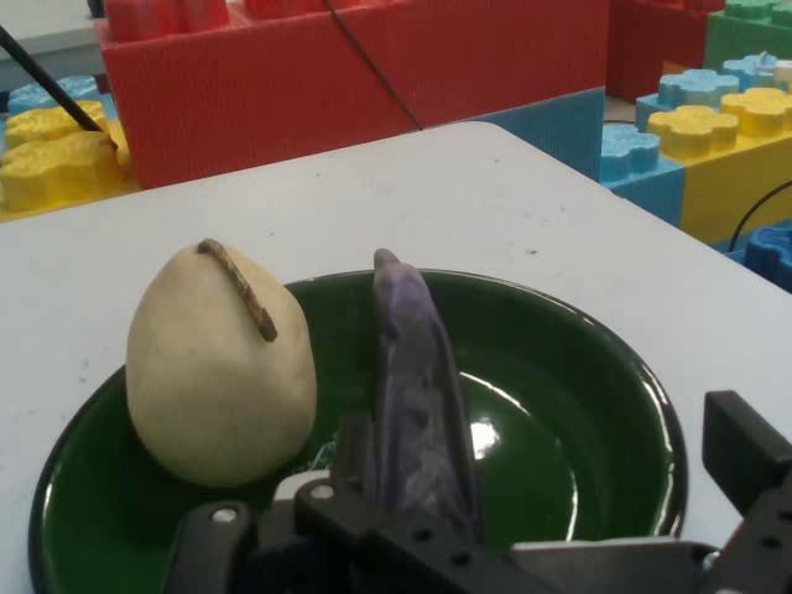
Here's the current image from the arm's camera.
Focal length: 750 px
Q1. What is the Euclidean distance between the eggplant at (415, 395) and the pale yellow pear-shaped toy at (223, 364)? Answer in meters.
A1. Approx. 0.069 m.

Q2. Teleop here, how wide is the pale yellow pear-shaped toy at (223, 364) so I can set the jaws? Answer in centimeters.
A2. Approx. 6.5 cm.

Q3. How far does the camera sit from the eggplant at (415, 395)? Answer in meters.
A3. Approx. 0.269 m.

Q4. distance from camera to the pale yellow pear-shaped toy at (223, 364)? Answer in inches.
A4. Approx. 9.8 in.

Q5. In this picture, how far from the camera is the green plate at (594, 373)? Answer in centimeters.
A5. Approx. 29.7 cm.

